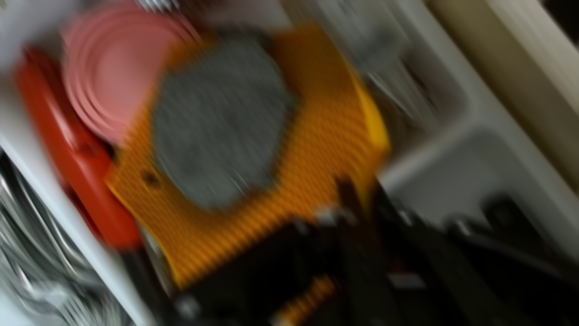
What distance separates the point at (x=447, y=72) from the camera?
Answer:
It's 17.9 cm away.
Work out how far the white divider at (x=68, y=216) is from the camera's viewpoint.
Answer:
23.0 cm.
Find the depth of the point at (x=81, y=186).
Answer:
Roughly 21.6 cm.
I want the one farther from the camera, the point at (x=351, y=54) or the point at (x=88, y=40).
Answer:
That would be the point at (x=88, y=40).
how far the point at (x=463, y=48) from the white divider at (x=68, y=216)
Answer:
About 25.9 cm.
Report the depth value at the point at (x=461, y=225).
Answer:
11.8 cm, roughly.
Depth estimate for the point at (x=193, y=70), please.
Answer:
20.9 cm from the camera.
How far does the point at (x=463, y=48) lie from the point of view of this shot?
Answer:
It's roughly 17.5 cm from the lens.
